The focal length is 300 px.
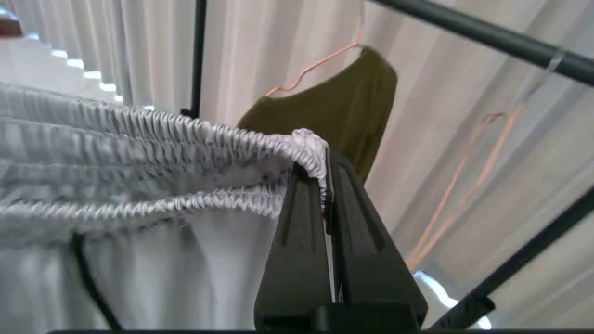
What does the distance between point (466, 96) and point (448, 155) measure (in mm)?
219

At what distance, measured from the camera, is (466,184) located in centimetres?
108.2

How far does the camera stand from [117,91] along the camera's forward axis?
6.082 feet

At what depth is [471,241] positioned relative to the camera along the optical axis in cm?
118.4

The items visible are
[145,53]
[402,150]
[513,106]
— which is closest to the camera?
[513,106]

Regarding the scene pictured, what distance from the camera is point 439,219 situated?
1184mm

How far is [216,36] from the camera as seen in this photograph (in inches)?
56.22

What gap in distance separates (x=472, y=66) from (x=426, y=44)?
158 millimetres

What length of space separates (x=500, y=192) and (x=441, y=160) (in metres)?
0.223

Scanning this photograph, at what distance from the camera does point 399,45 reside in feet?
3.356

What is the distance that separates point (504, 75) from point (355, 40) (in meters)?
0.485

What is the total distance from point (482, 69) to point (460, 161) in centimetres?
32.1

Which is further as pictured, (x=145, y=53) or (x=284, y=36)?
(x=145, y=53)

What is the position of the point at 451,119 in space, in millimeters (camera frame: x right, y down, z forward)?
(537, -163, 1017)

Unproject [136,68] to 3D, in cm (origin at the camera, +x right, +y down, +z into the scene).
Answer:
(-92.3, -58.3, 176.8)

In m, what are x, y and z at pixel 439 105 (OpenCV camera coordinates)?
(0.501, -0.212, 1.028)

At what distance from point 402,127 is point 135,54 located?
1.514m

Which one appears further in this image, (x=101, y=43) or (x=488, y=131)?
(x=101, y=43)

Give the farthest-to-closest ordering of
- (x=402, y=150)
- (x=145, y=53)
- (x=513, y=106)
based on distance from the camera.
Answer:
1. (x=145, y=53)
2. (x=402, y=150)
3. (x=513, y=106)

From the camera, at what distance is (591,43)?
752 millimetres

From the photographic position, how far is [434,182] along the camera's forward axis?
1144mm

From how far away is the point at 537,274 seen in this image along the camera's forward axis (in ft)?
3.580

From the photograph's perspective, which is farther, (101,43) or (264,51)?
(101,43)
